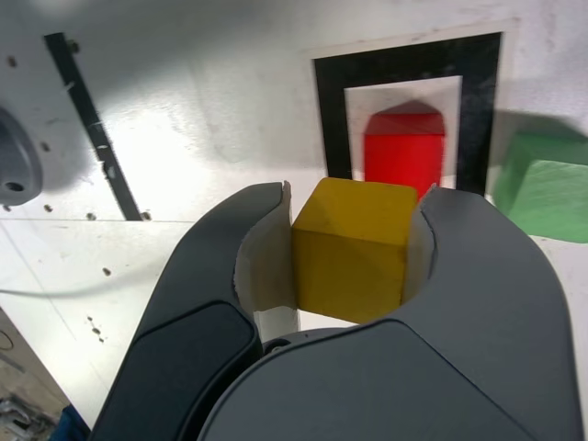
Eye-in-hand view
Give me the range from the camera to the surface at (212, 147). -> The camera sees the surface at (212, 147) at a depth of 25.5 centimeters.
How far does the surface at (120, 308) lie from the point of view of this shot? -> From the lens, the surface at (120, 308) is about 39.4 centimeters away.
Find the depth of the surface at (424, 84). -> Looking through the camera, the surface at (424, 84) is about 19.6 centimeters away.
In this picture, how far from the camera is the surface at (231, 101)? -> In camera coordinates, the surface at (231, 101) has a depth of 23.4 centimeters.
